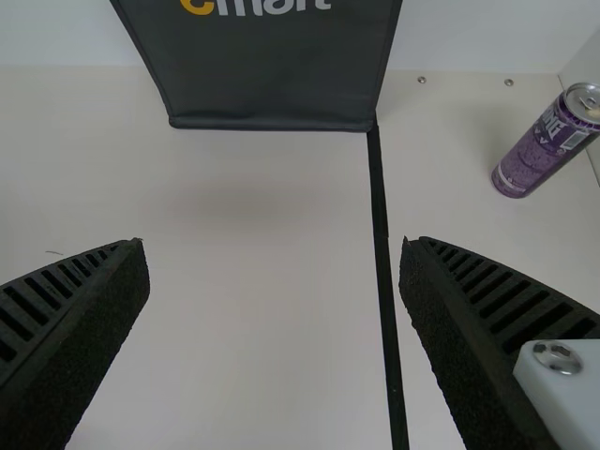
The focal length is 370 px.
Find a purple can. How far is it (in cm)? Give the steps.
Position in the image: (542, 150)
Endpoints: (534, 122), (569, 161)
Apparent span = √((569 - 534)² + (161 - 122)²) = 52 px
True span ≈ 5.8 cm
Distance = focal length × true span / apparent span = 370 × 5.8 / 52 = 41.3 cm
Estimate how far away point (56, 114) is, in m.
0.55
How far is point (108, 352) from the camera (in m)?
0.09
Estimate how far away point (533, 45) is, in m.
0.56
